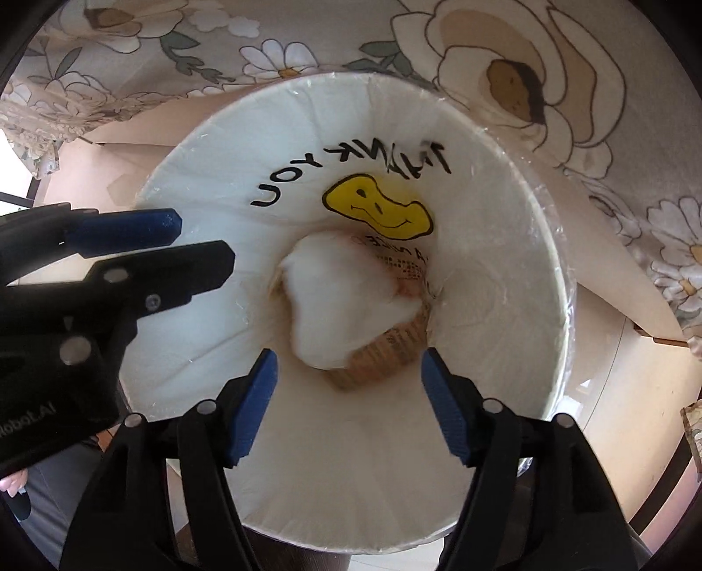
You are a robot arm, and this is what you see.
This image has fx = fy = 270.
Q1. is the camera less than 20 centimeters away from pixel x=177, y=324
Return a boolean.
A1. true

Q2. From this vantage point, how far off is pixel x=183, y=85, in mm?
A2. The depth is 96 millimeters.

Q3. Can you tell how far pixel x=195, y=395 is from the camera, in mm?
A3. About 158 millimeters from the camera.

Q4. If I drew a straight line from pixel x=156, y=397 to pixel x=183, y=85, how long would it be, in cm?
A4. They're about 18.8 centimeters apart.

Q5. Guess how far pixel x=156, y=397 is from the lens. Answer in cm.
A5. The depth is 13.1 centimeters.

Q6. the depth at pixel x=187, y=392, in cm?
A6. 15.3 centimeters.

